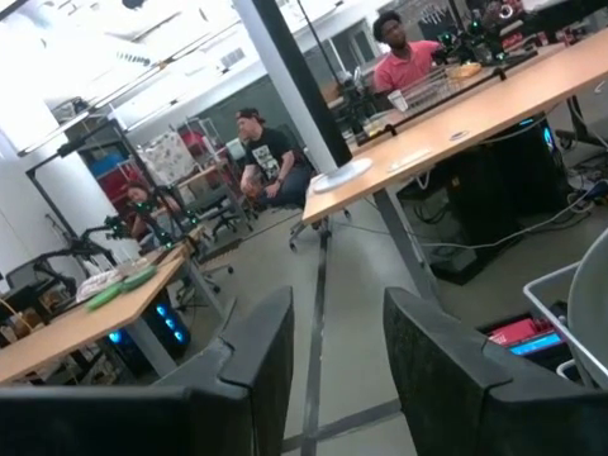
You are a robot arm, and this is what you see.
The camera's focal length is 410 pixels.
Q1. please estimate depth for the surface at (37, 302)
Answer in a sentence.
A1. It's roughly 3.03 m from the lens.

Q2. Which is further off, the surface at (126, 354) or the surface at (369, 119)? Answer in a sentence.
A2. The surface at (126, 354) is further away.

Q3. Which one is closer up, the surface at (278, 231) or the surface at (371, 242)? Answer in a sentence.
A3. The surface at (371, 242) is nearer.

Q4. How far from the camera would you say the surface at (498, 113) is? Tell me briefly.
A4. 1.51 m from the camera.

